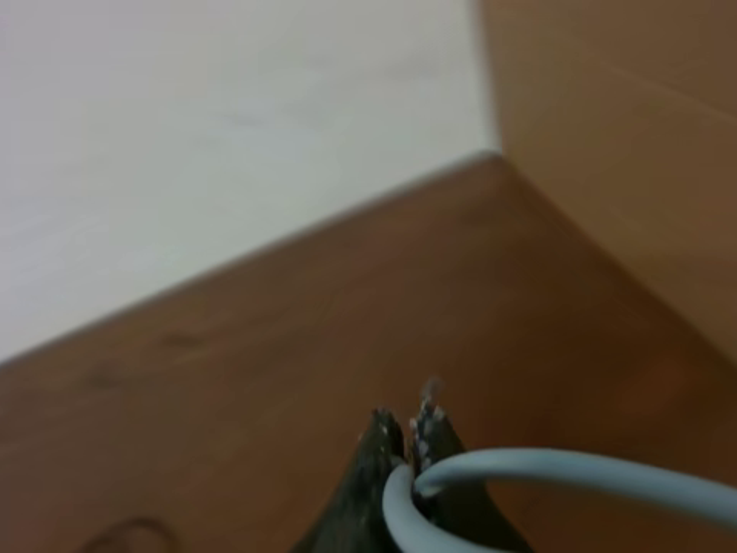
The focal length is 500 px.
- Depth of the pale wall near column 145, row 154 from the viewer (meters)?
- 0.449 meters.
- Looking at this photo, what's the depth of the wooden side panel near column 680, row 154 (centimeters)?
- 28.5 centimeters.
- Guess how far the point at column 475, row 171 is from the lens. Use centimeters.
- 54.0 centimeters.
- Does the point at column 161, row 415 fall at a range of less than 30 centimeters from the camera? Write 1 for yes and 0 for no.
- 0
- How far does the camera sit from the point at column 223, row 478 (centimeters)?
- 36.9 centimeters.
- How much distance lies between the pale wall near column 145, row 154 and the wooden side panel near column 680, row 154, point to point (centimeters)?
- 41.8 centimeters.
